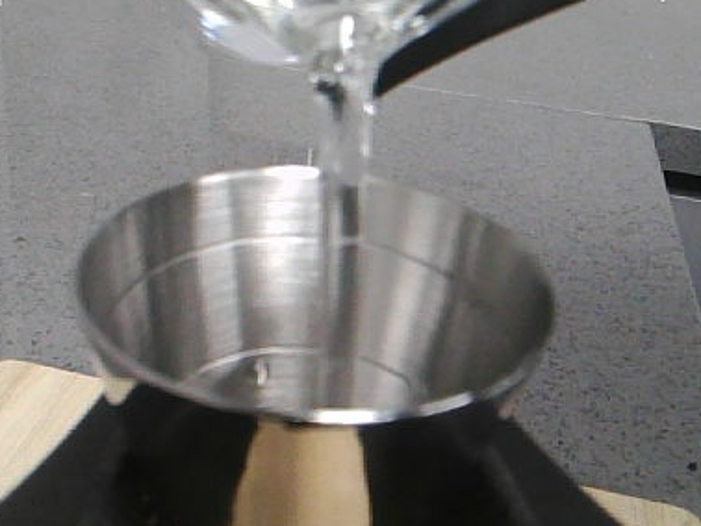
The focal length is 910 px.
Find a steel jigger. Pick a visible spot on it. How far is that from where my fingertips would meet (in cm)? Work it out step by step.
Where the fingertips would meet: at (296, 431), depth ≈ 11.6 cm
Steel jigger: at (295, 458), depth ≈ 7.3 cm
Ahead = object depth - fingertip depth = 7.3 - 11.6 = -4.3 cm
Right of the fingertips ≈ 0.0 cm
Down from the fingertips ≈ -1.0 cm
Total distance = √(ahead² + right² + down²) = √((-4.3)² + 0.0² + (-1.0)²) = 4.4 cm
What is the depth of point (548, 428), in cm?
39.3
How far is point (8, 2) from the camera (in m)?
0.887
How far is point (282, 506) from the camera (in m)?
0.077
